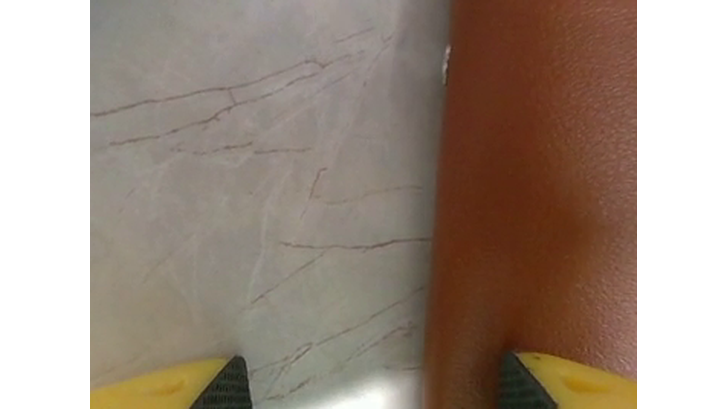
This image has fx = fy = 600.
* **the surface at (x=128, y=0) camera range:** 7.1 centimetres
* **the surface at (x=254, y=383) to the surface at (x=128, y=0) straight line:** 5.9 centimetres
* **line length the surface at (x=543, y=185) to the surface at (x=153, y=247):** 5.4 centimetres
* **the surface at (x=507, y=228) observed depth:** 8.5 centimetres
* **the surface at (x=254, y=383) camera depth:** 9.6 centimetres
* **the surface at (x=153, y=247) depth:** 8.3 centimetres
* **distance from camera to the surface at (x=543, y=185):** 8.2 centimetres
